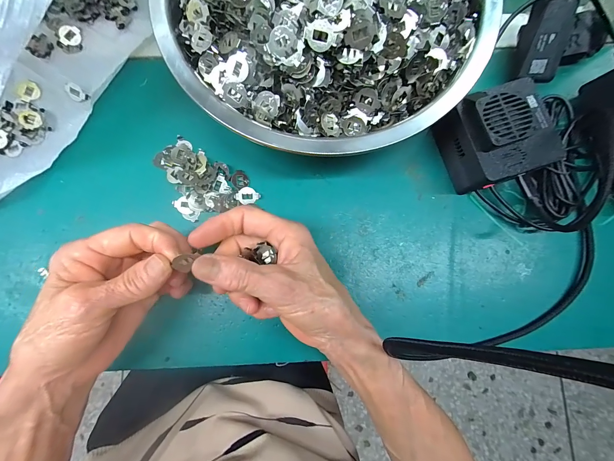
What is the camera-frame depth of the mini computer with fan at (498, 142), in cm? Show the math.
Opposite edges: (440, 156), (549, 115)
Physical span across the line of sight: about 10.2 cm
Apparent span = sqrt((549 - 440)^2 + (156 - 115)^2) = 116 px
Focal length: about 280 px
Depth = focal length * physical span / apparent span = 280 * 10.2 / 116 = 24.6 cm
